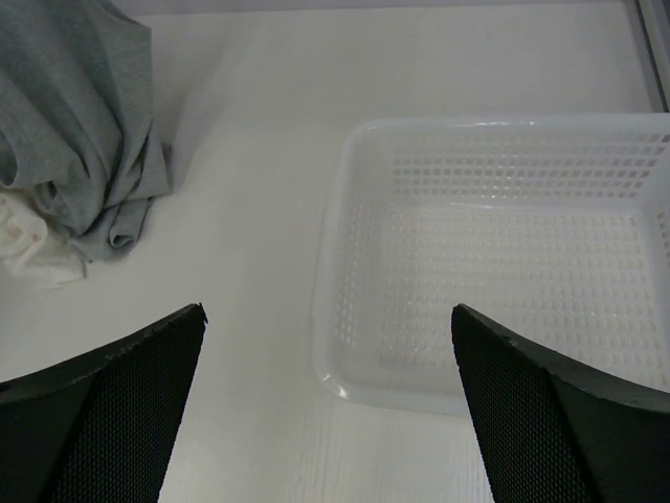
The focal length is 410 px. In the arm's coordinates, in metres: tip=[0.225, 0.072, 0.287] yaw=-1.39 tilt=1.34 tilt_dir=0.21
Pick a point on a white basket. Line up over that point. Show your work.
White basket: pixel (349, 157)
Going straight down, the gripper lands at: (363, 386)
Offset right in the picture: about -0.006 m
Offset up in the picture: about 0.207 m
Picture right, in the arm's axes = (cos(yaw), sin(yaw)) = (cos(-1.39), sin(-1.39)) = (0.180, -0.984)
Picture up, in the arm's axes = (-sin(yaw), cos(yaw)) = (0.984, 0.180)
Move = offset right * picture right + offset up * picture up = -0.006 * (0.180, -0.984) + 0.207 * (0.984, 0.180) = (0.203, 0.043) m
New position = tip + move = (0.225, 0.072) + (0.203, 0.043) = (0.428, 0.115) m
Length of the move = sqrt(0.203^2 + 0.043^2) = 0.208 m
Lined up before the move (within 0.02 m)? 0.208 >= 0.02, so no
